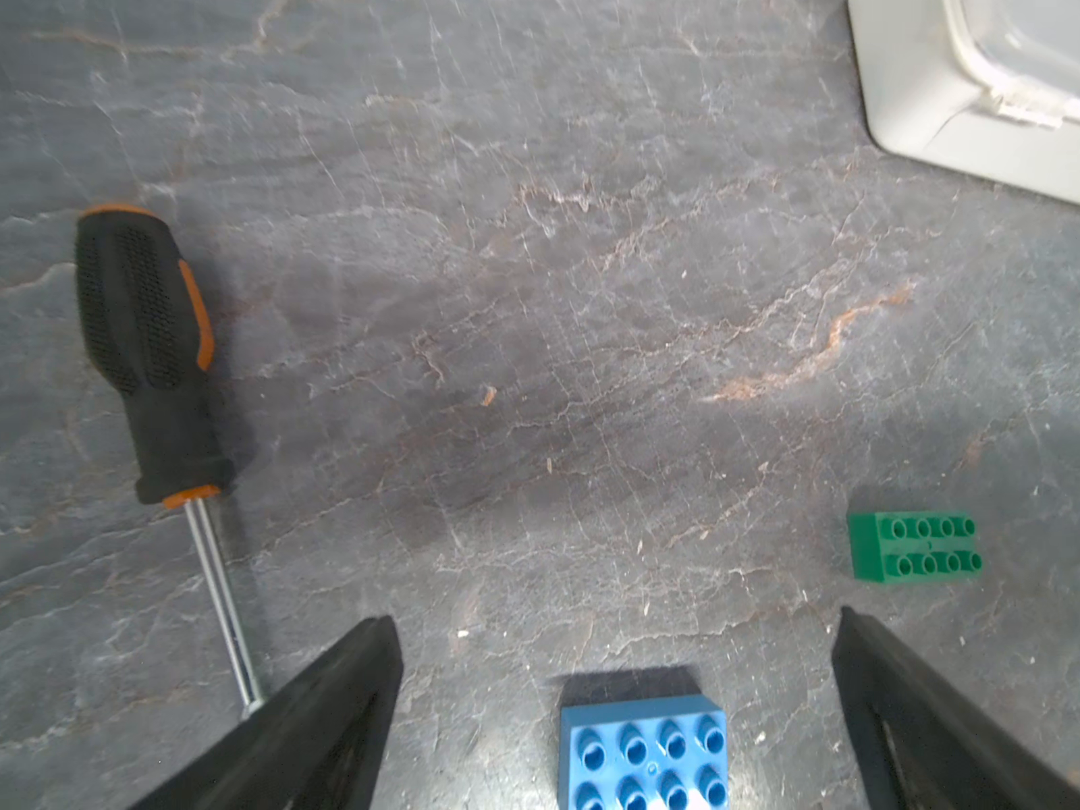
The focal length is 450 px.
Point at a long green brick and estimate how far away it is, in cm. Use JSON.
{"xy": [914, 545], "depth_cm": 22.6}
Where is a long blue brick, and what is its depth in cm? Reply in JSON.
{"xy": [646, 755], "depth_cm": 16.5}
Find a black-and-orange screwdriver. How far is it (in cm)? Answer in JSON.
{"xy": [148, 350], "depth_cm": 14.4}
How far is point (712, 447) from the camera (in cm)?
22.7
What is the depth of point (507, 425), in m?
0.200
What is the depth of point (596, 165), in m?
0.245
